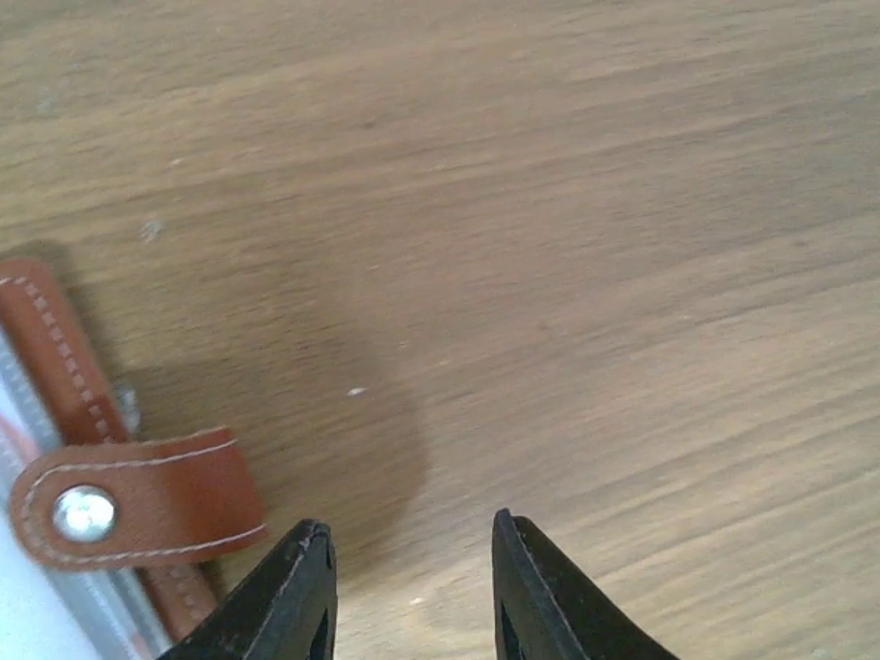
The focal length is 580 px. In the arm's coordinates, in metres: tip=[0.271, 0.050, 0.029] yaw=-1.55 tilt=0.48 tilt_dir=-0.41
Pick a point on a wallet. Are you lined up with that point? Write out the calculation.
Wallet: pixel (78, 521)
Going straight down, the gripper lands at: (392, 514)
Error right in the picture ≈ -0.056 m
Error up in the picture ≈ 0.006 m
Picture right, in the arm's axes = (cos(yaw), sin(yaw)) = (cos(-1.55), sin(-1.55)) = (0.021, -1.000)
Picture up, in the arm's axes = (-sin(yaw), cos(yaw)) = (1.000, 0.021)
Move = error right × picture right + error up × picture up = -0.056 × (0.021, -1.000) + 0.006 × (1.000, 0.021) = (0.005, 0.056) m
Target = tip + move = (0.271, 0.050) + (0.005, 0.056) = (0.276, 0.106) m
Distance to move = √(0.005² + 0.056²) = 0.056 m
Lined up (within 0.02 m)? 0.056 ≥ 0.02, so no
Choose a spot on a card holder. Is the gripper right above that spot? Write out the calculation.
Card holder: pixel (179, 499)
Going straight down, the gripper lands at: (392, 514)
Error right in the picture ≈ -0.039 m
Error up in the picture ≈ 0.009 m
Picture right, in the arm's axes = (cos(yaw), sin(yaw)) = (cos(-1.55), sin(-1.55)) = (0.021, -1.000)
Picture up, in the arm's axes = (-sin(yaw), cos(yaw)) = (1.000, 0.021)
Move = error right × picture right + error up × picture up = -0.039 × (0.021, -1.000) + 0.009 × (1.000, 0.021) = (0.008, 0.039) m
Target = tip + move = (0.271, 0.050) + (0.008, 0.039) = (0.279, 0.089) m
Distance to move = √(0.008² + 0.039²) = 0.040 m
Lined up (within 0.02 m)? 0.040 ≥ 0.02, so no
